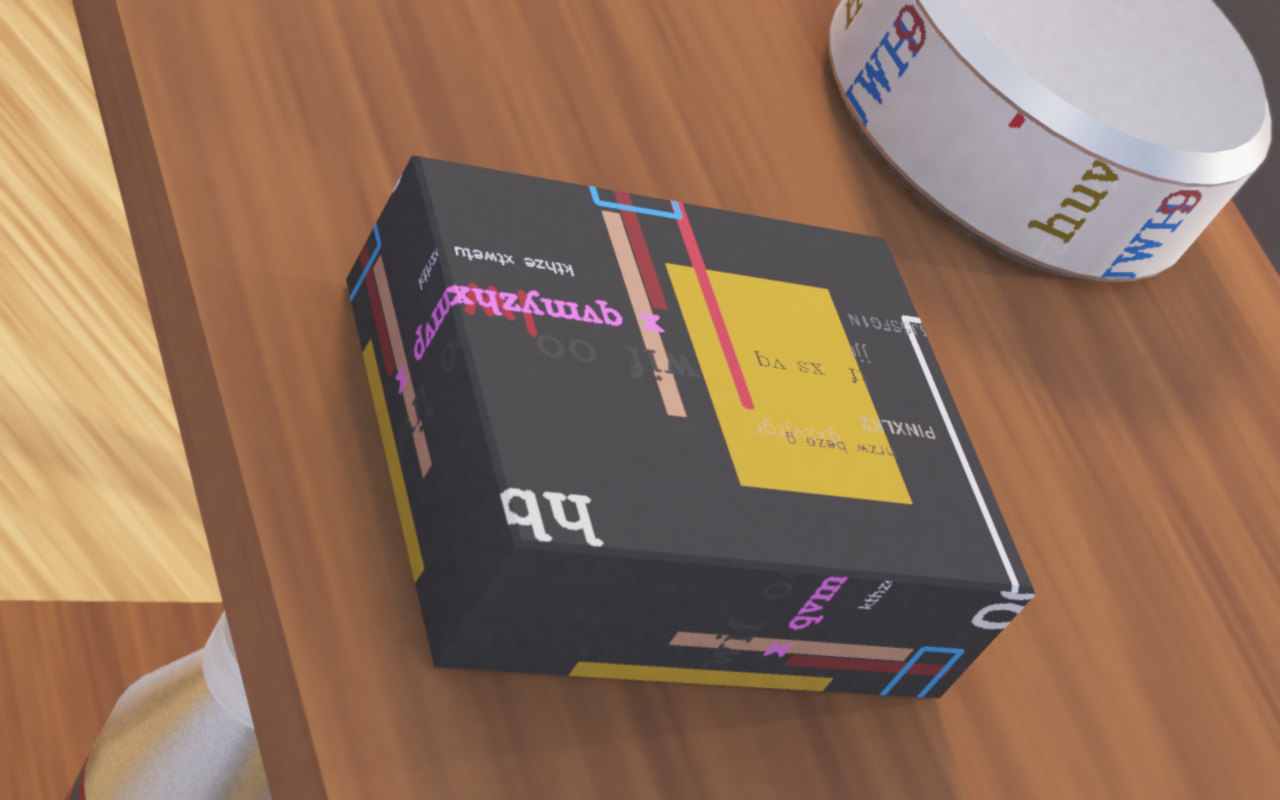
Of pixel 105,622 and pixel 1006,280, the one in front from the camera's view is pixel 1006,280.
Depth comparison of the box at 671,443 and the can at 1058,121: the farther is the can.
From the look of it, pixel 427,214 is 336 mm from the camera.
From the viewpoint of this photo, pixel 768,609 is 327 mm away.
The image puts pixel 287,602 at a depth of 315 mm.
